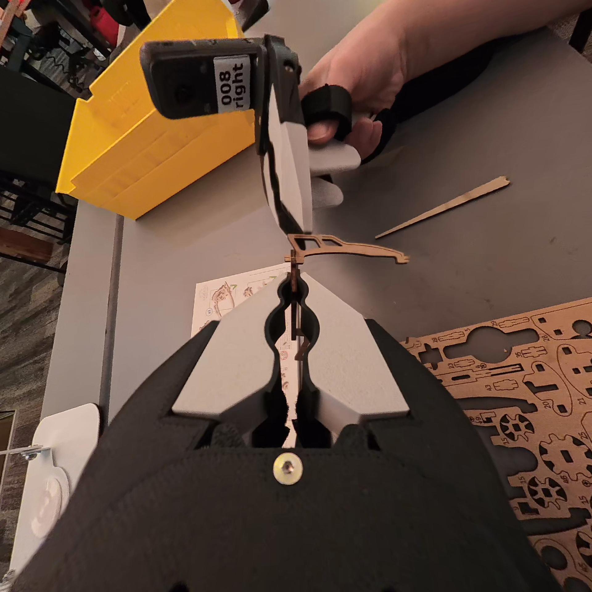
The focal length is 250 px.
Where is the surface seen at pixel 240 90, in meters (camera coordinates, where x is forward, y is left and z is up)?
(0.209, 0.046, 0.173)

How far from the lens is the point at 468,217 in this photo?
0.200 meters

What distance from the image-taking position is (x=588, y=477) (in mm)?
136

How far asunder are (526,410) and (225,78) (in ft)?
1.042

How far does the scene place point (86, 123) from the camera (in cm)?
41.8

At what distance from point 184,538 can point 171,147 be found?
1.278 feet

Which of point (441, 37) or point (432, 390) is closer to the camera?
point (432, 390)

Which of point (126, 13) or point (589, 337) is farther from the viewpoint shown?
point (126, 13)

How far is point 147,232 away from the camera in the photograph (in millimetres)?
405

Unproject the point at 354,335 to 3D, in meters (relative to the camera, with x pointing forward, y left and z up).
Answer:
(0.089, -0.021, -0.014)

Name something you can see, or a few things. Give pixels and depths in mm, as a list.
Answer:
- loose wooden strip (442, 208): 207 mm
- yellow bin (144, 128): 290 mm
- flat perforated wooden plate (518, 373): 160 mm

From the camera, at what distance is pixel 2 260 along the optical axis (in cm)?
302.7

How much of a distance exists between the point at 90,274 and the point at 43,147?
53.6 centimetres

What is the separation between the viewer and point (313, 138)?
16.2 centimetres

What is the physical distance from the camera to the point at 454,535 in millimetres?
42

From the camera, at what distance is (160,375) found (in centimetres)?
7.5

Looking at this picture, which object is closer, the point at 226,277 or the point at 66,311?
the point at 226,277

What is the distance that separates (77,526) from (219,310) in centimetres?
25.0
